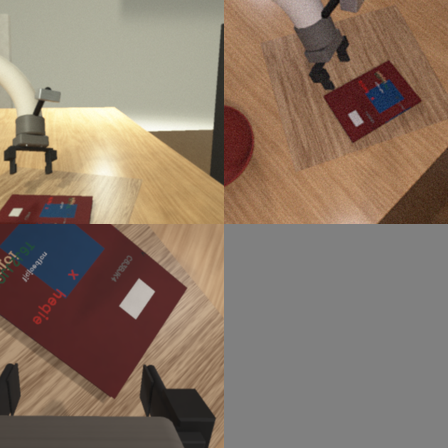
- Figure out the depth difference between the point at [210, 332] and the closer book seen at [65, 284]
(Unit: centimetres) Roughly is fine. Write numbers in words.
- five centimetres
- At what distance from the camera does the point at [127, 320] appear in centimetres? Roughly is fine. Write numbers in words.
- twenty-two centimetres
- farther from camera: the point at [56, 245] or the point at [186, 304]?
- the point at [186, 304]
- Depth of the point at [212, 225] minus depth of the point at [74, 346] in centimetres? Roughly is fine. Write numbers in words.
- seven centimetres
- Depth to the point at [174, 226], please. (Unit: centimetres) Roughly is fine. Write numbers in words.
- twenty-six centimetres
